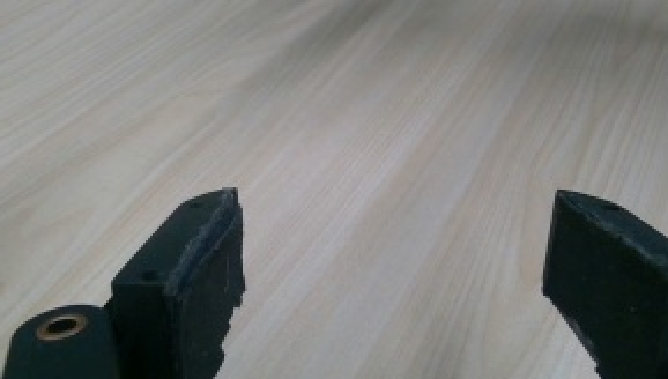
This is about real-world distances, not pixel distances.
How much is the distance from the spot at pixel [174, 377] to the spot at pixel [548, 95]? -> Just about 23.3 centimeters.
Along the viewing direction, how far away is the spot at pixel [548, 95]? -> About 24.9 centimeters from the camera.
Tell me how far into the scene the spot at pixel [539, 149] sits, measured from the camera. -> It's 22.5 centimeters away.
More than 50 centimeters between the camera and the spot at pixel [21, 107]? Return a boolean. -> False
